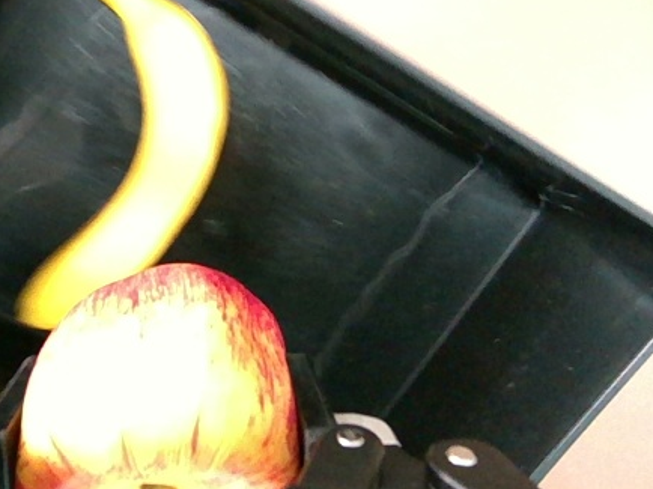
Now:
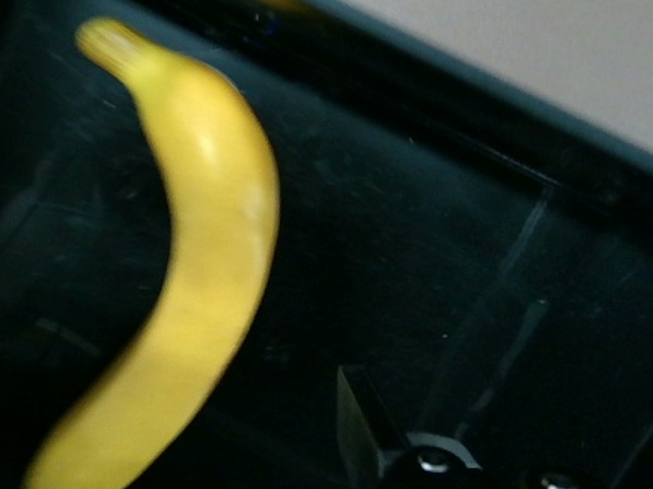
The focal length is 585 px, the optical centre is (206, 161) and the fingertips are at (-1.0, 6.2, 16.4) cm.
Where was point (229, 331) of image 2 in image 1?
[184, 196]
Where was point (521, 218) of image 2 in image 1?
[398, 140]
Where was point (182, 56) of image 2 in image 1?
out of view
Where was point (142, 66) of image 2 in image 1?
[133, 2]
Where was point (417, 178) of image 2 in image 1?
[327, 104]
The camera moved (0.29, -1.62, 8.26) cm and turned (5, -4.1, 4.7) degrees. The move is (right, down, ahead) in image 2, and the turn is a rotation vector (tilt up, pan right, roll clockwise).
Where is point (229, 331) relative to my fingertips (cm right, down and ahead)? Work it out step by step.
In image 1: (184, 196)
Lens distortion: small
Corrected for the turn = (184, 196) rotated by (-5, 4.1, -4.7) degrees = (231, 248)
Parallax in y = 248 − 331 = -83 px
Pixels from centre = 248 − 161 = 87 px
Depth = (focal length × move down − pixels from centre × move ahead) / parallax = (585 × (-1.62) − 87 × 8.26) / (-83) = (-947.7 − 718.62) / (-83) = -1666.32 / (-83) = 20.1 cm
Right of the camera = (x − centre x) × depth / focal length = (229 − 206) × 20.1 / 585 = 0.8 cm
Down from the camera = (y − centre y) × depth / focal length = (331 − 161) × 20.1 / 585 = 5.8 cm
Offset = (right, down, depth) − fingertips = (0.8, 5.8, 20.1) − (-1.0, 6.2, 16.4) = (1.8, -0.4, 3.7) cm
Between the fingers? no
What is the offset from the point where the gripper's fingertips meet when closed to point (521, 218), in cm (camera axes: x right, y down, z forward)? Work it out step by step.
In image 1: (398, 140)
Lens distortion: small
Corrected for the turn = (398, 140) rotated by (-5, 4.1, -4.7) degrees = (445, 173)
Parallax in x = 445 − 521 = -76 px
Pixels from centre = 445 − 206 = 239 px
Depth = (focal length × move right − pixels from centre × move ahead) / parallax = (585 × 0.29 − 239 × 8.26) / (-76) = (169.65 − 1974.14) / (-76) = -1804.49 / (-76) = 23.7 cm
Right of the camera ≈ 12.9 cm
Down from the camera ≈ 2.4 cm
Offset = (right, down, depth) − fingertips = (12.9, 2.4, 23.7) − (-1.0, 6.2, 16.4) = (13.9, -3.8, 7.3) cm
Between the fingers? no
